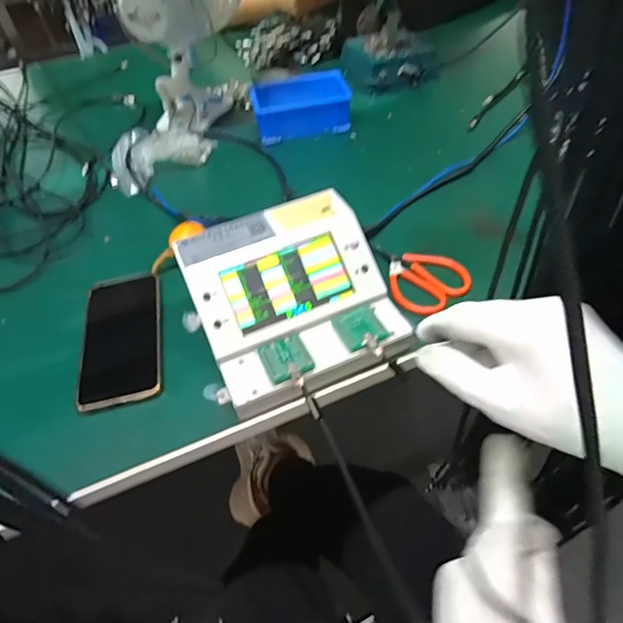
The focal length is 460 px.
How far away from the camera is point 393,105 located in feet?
2.490

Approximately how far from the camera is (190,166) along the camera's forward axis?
0.673m

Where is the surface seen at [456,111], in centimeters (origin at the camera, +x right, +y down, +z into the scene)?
(22.7, -31.2, 71.5)

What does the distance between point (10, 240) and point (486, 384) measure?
57.5cm

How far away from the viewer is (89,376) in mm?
434

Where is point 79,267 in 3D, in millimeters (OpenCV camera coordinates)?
(-280, -53, 554)

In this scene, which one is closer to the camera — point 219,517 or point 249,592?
point 249,592

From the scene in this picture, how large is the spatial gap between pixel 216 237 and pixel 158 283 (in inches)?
4.33

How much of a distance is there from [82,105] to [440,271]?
715mm

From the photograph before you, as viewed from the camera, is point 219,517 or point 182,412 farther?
point 219,517

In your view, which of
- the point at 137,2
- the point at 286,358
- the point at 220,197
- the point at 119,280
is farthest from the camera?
the point at 220,197

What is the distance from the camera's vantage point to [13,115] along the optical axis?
0.804m

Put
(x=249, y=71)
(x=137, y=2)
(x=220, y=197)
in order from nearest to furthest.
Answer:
(x=137, y=2) → (x=220, y=197) → (x=249, y=71)

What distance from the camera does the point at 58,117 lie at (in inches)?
30.99

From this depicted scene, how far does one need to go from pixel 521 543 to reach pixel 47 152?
2.604ft

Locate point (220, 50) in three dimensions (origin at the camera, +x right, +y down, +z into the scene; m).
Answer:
(-0.181, -0.519, 0.911)

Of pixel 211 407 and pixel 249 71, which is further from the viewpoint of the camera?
pixel 249 71

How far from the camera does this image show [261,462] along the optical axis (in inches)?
37.27

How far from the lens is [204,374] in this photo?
43.3cm

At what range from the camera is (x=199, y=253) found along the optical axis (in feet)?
1.354

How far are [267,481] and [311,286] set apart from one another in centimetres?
61.3

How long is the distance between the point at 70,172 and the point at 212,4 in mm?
317

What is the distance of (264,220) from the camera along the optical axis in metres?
0.441
